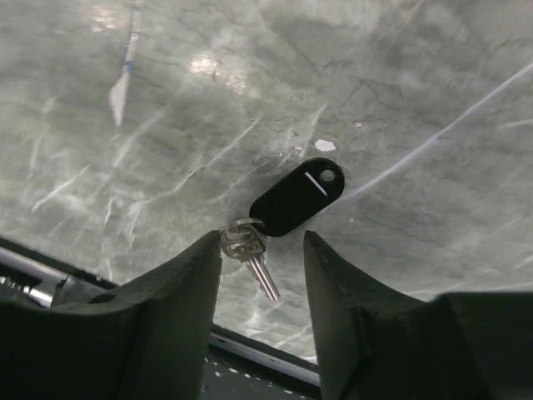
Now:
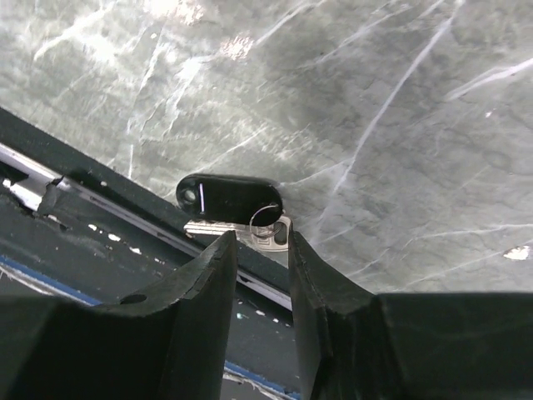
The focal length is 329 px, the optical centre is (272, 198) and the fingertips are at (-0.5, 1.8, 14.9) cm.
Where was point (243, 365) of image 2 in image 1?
out of view
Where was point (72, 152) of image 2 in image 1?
[68, 264]
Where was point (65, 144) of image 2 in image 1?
[62, 260]
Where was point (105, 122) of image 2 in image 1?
[86, 245]
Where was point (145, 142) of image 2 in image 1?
[116, 256]
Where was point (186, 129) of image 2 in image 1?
[142, 246]
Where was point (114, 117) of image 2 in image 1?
[91, 242]
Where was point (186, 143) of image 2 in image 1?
[145, 255]
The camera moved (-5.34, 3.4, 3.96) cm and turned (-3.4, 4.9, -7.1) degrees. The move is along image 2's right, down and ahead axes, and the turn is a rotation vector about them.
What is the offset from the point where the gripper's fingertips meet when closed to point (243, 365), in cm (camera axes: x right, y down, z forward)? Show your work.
In image 1: out of view, so can't triangulate
Estimated depth ≈ 21.8 cm
Right of the camera = (x − centre x) × depth / focal length = (243 − 272) × 21.8 / 329 = -1.9 cm
Down from the camera = (y − centre y) × depth / focal length = (365 − 198) × 21.8 / 329 = 11.1 cm
Offset = (right, down, depth) − fingertips = (-1.9, 11.1, 21.8) − (-0.5, 1.8, 14.9) = (-1.4, 9.3, 6.9) cm
Is that point where the fingertips would close? no
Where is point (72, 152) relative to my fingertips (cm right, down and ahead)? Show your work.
In image 1: (68, 264)
Lens distortion: small
With the camera's turn undone = (68, 264) rotated by (3.4, -4.9, 7.1) degrees = (23, 219)
Disparity in y = 219 − 152 = 67 px
Pixels from centre = 219 − 198 = 21 px
Depth = (focal length × move down − pixels from centre × move ahead) / disparity = (329 × 3.4 − 21 × 3.96) / 67 = (1118.6 − 83.16) / 67 = 1035.44 / 67 = 15.5 cm
Right of the camera ≈ -9.6 cm
Down from the camera ≈ -2.2 cm
Offset = (right, down, depth) − fingertips = (-9.6, -2.2, 15.5) − (-0.5, 1.8, 14.9) = (-9.1, -4.0, 0.6) cm
Is that point where the fingertips would close? no
